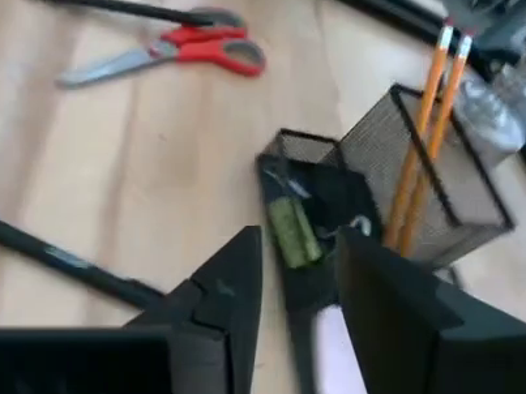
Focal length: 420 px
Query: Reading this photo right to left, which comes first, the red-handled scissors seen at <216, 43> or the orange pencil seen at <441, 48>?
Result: the orange pencil
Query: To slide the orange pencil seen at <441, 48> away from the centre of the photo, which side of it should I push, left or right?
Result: left
